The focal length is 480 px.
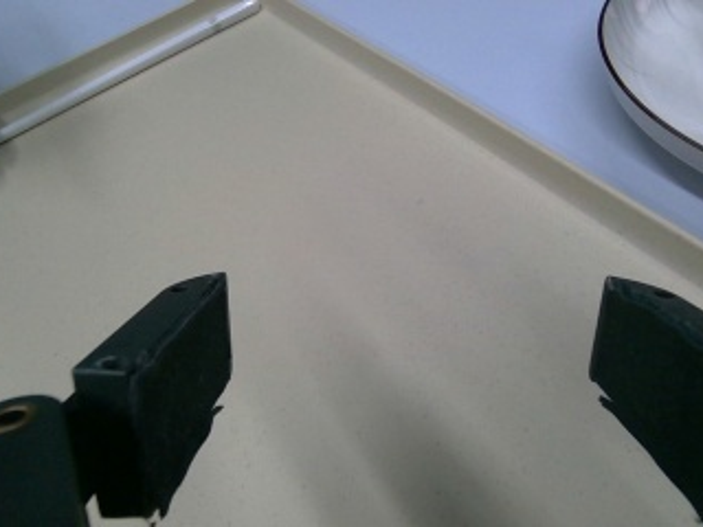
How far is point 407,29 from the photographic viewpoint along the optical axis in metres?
0.272

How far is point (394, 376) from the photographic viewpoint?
15.7 cm

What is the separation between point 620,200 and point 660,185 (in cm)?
3.2

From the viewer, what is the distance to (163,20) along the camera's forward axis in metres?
0.296

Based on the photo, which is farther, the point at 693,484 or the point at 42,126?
the point at 42,126

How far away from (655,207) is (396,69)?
5.17 inches

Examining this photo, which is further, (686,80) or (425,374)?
(686,80)

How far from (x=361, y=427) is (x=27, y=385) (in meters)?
0.126

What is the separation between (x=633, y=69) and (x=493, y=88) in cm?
6.2

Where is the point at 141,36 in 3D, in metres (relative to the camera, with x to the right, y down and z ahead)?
(-0.127, -0.138, 0.291)

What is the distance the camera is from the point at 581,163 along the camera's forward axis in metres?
0.198

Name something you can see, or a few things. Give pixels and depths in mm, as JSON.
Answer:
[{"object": "stick", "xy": [119, 69], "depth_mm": 287}, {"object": "saucer", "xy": [690, 99], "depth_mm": 201}]

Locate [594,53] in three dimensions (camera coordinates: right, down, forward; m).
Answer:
(0.122, -0.106, 0.236)

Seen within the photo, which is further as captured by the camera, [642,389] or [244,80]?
[244,80]

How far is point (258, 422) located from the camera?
0.156 metres

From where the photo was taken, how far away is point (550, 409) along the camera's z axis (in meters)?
0.144

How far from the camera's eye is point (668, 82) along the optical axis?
0.209m

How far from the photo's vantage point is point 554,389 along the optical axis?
147 millimetres
